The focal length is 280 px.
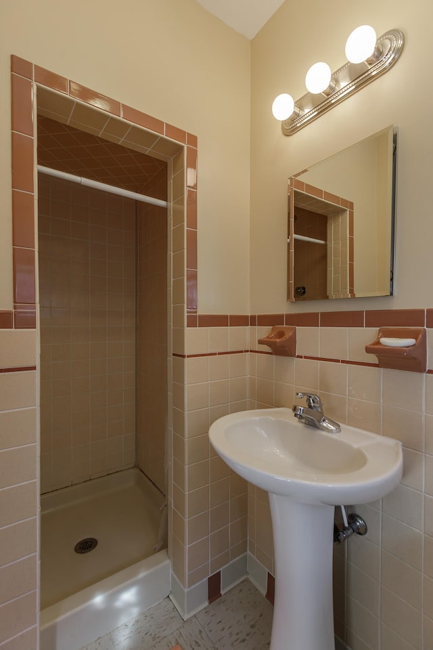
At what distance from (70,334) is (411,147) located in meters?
2.16

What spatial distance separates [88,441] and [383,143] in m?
2.44

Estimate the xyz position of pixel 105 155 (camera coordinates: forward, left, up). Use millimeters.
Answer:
(1616, 639, 979)

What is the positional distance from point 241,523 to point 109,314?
5.47ft

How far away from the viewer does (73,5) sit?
97 cm

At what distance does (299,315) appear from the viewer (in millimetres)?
1195

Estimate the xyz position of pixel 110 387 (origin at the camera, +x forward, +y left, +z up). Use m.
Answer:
(2.23, 0.84, -0.50)

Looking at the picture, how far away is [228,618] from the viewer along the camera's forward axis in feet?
4.05

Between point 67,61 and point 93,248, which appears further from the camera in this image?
point 93,248

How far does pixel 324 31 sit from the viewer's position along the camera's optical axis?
3.54 ft

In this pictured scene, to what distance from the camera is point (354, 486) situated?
0.63 meters

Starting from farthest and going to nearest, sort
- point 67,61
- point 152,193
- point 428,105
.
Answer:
point 152,193
point 67,61
point 428,105

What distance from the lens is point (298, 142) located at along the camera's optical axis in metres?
1.20

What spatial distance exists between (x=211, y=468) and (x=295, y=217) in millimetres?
1196

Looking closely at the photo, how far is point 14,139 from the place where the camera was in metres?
0.88

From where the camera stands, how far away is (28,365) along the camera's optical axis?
925 millimetres

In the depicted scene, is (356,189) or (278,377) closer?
(356,189)

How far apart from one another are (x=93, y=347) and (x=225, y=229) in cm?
143

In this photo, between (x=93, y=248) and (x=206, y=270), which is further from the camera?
(x=93, y=248)

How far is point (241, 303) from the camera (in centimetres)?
143

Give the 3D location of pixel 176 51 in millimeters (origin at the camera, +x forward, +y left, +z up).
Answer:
(1196, 172, 1167)

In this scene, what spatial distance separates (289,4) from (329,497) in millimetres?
1883

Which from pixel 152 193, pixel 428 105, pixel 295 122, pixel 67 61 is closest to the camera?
pixel 428 105
